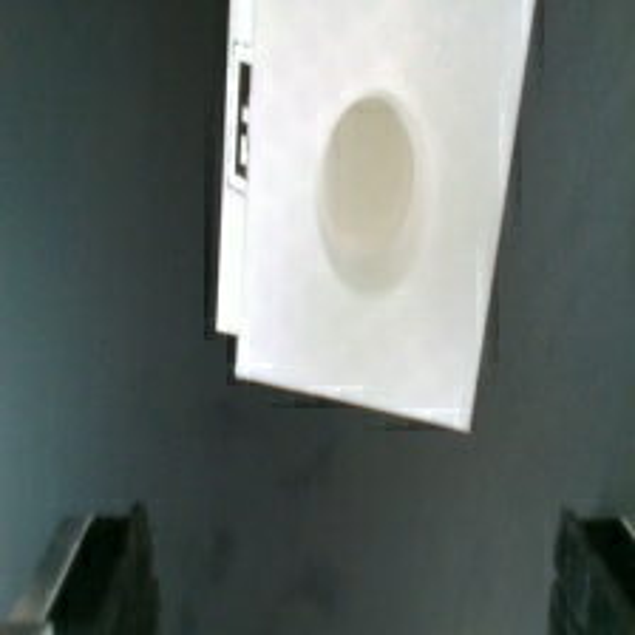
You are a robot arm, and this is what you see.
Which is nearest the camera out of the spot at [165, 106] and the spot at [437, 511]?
The spot at [165, 106]
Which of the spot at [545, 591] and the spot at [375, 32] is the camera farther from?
The spot at [545, 591]
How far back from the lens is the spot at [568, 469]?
~18.0cm
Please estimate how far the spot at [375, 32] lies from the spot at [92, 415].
~14.0cm
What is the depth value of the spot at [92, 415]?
~17.3cm
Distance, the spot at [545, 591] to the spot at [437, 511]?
~5.2cm
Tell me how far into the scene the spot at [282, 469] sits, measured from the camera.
~17.9cm
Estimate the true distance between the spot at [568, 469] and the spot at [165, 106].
~17.2cm
